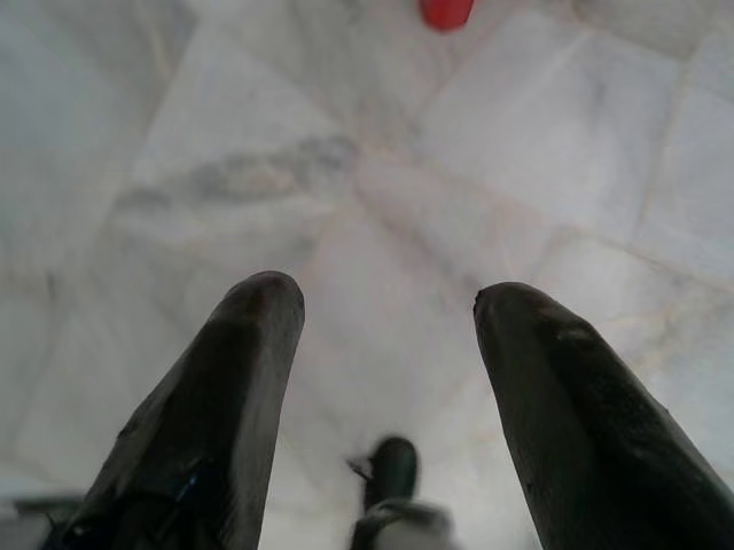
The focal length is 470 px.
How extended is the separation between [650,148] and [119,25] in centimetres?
90.1

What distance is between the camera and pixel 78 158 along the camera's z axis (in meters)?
0.785

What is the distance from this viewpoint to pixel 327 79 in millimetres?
710

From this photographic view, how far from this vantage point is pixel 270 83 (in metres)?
0.716

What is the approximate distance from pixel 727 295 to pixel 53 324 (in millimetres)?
994

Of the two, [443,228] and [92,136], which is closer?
[443,228]

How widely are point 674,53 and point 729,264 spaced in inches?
12.75

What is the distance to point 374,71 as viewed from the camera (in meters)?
0.707

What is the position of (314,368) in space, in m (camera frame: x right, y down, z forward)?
(-0.075, 0.143, 0.670)

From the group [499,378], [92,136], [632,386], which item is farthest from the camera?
[92,136]

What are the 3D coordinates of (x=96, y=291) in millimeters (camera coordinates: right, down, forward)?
(-414, 35, 710)

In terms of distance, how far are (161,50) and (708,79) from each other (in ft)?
2.826

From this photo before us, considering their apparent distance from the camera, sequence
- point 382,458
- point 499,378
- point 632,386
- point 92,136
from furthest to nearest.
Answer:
point 92,136
point 382,458
point 499,378
point 632,386

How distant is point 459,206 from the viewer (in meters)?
0.679

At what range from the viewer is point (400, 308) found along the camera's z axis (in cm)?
67.1

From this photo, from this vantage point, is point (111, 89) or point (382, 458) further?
point (111, 89)

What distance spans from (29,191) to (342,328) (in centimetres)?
59.1

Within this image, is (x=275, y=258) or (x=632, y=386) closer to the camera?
(x=632, y=386)

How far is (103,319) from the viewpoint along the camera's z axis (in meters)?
0.701

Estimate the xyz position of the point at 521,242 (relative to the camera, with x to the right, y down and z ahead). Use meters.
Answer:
(0.223, -0.038, 0.671)

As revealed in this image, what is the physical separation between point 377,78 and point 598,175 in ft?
1.172

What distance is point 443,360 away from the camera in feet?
2.165

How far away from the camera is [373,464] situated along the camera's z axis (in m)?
0.644
